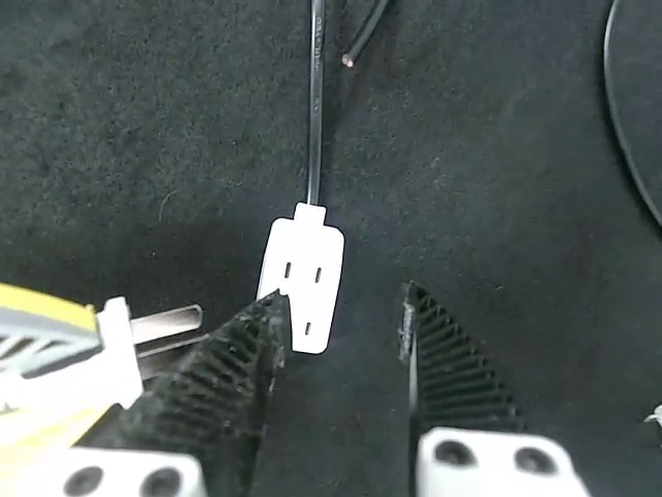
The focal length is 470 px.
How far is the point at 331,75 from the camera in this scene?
18.2 centimetres

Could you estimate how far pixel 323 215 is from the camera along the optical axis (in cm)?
19.0

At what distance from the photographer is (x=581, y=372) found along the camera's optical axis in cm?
21.8

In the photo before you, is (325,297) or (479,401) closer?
(479,401)

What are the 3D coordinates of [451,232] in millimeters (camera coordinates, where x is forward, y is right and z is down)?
(199, 54, -4)

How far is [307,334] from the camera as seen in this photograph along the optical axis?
0.635 feet

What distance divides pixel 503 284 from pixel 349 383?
0.081 m

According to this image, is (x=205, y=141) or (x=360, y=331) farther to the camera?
(x=360, y=331)

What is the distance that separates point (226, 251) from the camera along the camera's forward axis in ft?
0.632

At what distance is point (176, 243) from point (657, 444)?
24.9cm

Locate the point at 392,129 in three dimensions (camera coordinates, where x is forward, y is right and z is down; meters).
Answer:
(0.188, 0.027, -0.045)

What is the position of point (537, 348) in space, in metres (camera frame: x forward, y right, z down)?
(0.213, 0.096, 0.048)

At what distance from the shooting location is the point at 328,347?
0.205 metres

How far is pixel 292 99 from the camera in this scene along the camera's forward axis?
18.3 centimetres

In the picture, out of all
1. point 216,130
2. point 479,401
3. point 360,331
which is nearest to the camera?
point 479,401

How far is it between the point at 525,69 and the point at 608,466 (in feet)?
0.633

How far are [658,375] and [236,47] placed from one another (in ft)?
0.786

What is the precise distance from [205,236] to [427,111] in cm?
10.3

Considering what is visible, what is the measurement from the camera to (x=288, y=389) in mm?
207

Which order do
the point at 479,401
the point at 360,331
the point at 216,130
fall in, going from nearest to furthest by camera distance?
the point at 479,401 < the point at 216,130 < the point at 360,331

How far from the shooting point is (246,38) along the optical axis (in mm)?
177

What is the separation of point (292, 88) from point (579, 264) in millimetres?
144

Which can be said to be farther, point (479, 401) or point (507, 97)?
point (507, 97)
